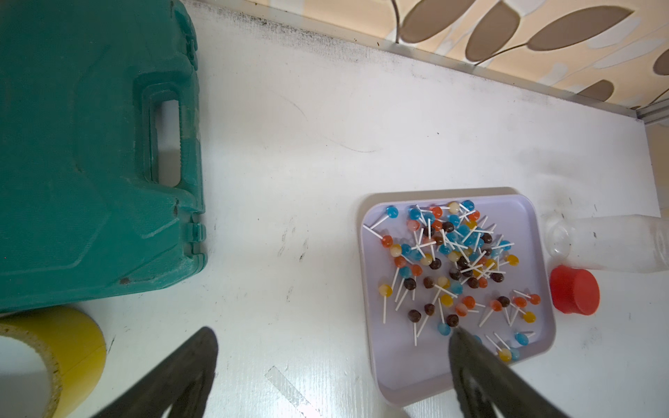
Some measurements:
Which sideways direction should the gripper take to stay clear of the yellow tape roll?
Right.
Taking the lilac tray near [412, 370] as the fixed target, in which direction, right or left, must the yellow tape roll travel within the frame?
Right.
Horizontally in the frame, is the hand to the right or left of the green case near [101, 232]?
Right.
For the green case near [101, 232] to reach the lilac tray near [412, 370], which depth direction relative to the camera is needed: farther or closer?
Farther.
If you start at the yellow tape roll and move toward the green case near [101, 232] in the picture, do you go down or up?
Up.
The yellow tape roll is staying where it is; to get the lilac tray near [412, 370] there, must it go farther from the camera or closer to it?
Closer.
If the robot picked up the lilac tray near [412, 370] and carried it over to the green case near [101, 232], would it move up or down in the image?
Up.
